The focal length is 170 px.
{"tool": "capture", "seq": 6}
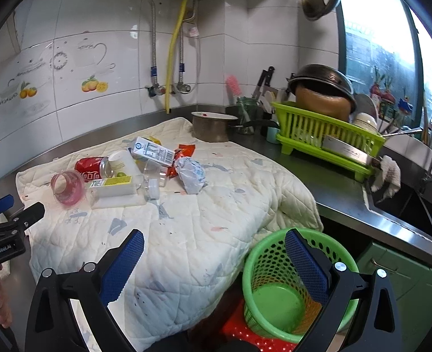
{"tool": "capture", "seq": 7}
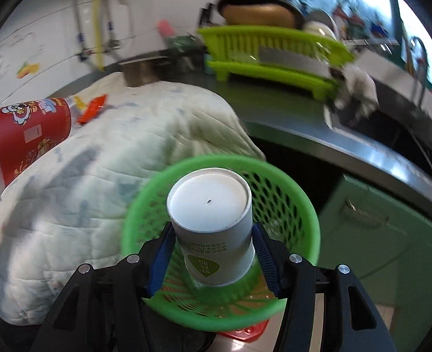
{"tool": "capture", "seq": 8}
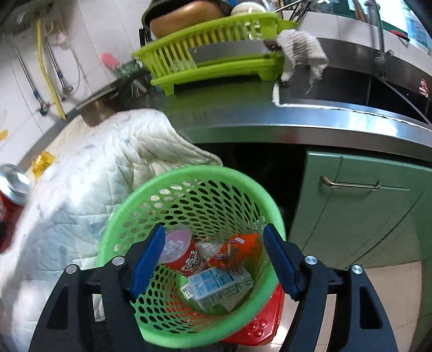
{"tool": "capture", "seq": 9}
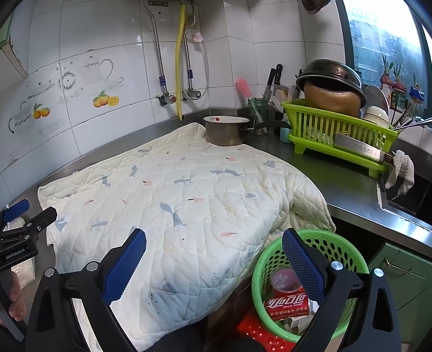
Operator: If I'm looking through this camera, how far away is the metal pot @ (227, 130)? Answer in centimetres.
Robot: 62.6 centimeters
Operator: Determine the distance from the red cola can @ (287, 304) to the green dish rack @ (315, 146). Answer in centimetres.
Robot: 47.1 centimeters
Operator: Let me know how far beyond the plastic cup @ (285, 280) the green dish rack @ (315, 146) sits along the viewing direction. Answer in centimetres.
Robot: 15.4 centimeters
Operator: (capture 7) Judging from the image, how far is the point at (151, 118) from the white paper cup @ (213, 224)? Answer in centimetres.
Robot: 25.5 centimeters
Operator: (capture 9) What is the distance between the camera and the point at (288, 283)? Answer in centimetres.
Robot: 33.7 centimeters
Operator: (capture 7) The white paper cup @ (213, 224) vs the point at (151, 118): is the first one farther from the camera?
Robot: no
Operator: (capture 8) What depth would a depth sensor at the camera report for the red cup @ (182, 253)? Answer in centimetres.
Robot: 27.2 centimeters
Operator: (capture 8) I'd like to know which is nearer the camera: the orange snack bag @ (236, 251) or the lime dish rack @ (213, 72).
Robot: the orange snack bag
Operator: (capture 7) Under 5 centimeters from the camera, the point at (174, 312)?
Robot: no
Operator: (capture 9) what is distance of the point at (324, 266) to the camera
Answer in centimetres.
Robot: 6.5 centimeters
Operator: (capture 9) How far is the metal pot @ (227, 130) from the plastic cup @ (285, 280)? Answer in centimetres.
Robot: 52.0 centimeters
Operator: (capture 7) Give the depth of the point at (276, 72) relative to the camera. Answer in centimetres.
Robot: 36.6 centimeters
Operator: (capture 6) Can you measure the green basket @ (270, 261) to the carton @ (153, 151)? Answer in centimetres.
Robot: 39.1 centimeters
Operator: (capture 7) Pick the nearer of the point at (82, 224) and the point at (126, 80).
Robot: the point at (82, 224)
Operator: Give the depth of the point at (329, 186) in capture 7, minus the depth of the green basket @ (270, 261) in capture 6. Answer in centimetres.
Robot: -9.3 centimeters
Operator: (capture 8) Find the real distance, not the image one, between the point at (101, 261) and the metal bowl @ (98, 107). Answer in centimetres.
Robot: 51.1 centimeters
